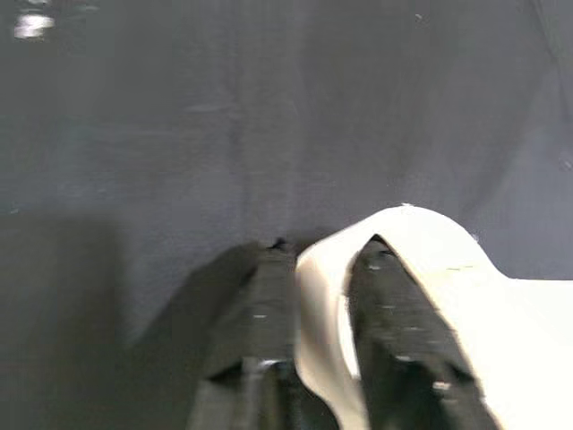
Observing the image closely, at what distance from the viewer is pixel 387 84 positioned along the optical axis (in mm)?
139

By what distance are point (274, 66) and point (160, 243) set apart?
0.222 ft

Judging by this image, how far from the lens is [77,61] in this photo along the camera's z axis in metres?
0.10

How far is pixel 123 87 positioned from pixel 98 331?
66 mm

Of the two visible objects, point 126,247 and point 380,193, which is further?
point 380,193

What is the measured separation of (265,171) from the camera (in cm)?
11.4

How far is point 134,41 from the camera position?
0.10m

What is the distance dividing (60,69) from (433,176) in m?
0.13

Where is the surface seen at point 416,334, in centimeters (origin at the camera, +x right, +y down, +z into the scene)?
(2.3, 2.2, 6.3)

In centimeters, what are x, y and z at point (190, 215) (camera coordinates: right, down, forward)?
(-2.8, 0.1, 10.4)

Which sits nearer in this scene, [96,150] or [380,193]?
[96,150]

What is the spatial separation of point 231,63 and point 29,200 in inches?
2.72

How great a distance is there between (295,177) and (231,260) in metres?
0.03

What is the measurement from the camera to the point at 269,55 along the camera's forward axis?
0.12 m

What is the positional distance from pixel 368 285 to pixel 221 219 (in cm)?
5.0

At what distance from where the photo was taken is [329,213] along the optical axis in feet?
0.40

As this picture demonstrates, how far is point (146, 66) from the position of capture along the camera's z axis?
4.04 inches

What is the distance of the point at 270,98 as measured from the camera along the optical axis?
0.12 meters

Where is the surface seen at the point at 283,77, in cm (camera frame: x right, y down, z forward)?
(-0.1, -4.5, 12.1)

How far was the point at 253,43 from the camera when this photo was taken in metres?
0.12
